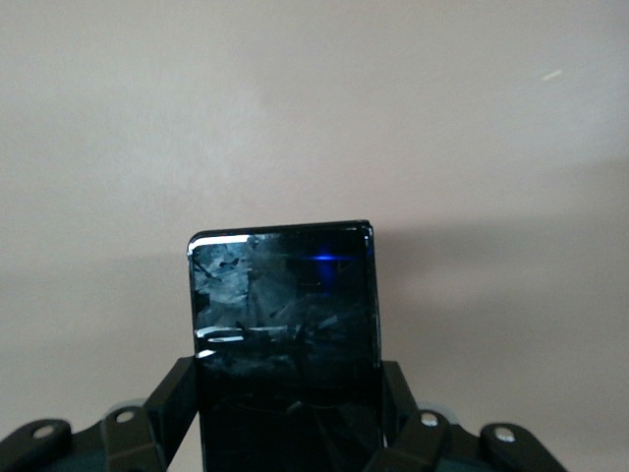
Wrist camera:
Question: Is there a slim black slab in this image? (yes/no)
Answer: yes

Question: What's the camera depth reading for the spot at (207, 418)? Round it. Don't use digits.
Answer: fifteen centimetres

